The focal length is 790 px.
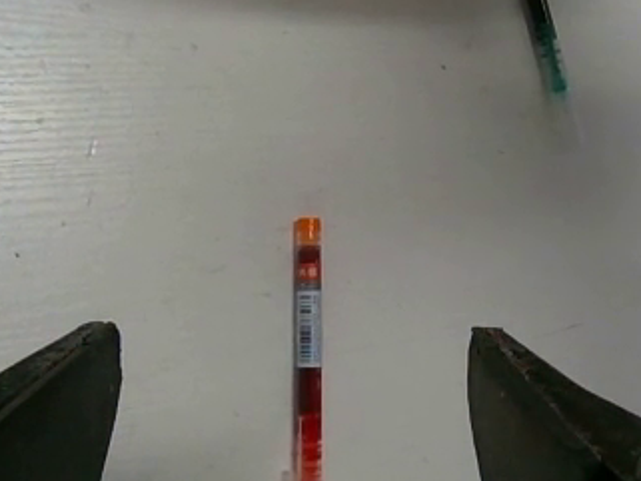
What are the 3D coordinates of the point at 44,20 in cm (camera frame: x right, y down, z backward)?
(-9.2, -7.3, -26.2)

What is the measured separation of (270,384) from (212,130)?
9.8 cm

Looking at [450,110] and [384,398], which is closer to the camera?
[384,398]

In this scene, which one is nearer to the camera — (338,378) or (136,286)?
(136,286)

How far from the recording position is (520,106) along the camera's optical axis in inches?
15.20

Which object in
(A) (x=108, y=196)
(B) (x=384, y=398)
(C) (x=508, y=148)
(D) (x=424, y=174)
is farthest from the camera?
(C) (x=508, y=148)

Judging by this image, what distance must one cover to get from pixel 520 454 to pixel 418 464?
0.237 metres

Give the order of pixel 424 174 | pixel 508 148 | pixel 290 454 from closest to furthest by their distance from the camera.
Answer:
pixel 290 454 < pixel 424 174 < pixel 508 148

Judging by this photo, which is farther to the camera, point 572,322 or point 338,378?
point 572,322

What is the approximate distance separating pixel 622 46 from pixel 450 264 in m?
0.181

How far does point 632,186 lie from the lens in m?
0.432

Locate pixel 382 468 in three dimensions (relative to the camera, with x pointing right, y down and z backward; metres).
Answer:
(0.026, 0.095, -0.325)

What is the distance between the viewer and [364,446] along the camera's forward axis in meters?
0.321

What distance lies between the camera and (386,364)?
1.081 ft

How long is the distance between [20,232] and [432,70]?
0.195 meters

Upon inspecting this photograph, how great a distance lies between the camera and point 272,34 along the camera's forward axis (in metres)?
0.310

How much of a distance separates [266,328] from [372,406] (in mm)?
60

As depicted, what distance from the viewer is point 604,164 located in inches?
16.51

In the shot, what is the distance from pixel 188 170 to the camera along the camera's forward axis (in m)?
0.287

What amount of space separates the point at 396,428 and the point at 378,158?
0.114m

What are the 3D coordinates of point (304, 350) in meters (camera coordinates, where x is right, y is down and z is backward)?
(-0.006, 0.042, -0.301)

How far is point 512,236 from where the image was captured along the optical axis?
0.377 metres

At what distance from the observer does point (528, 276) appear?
381mm
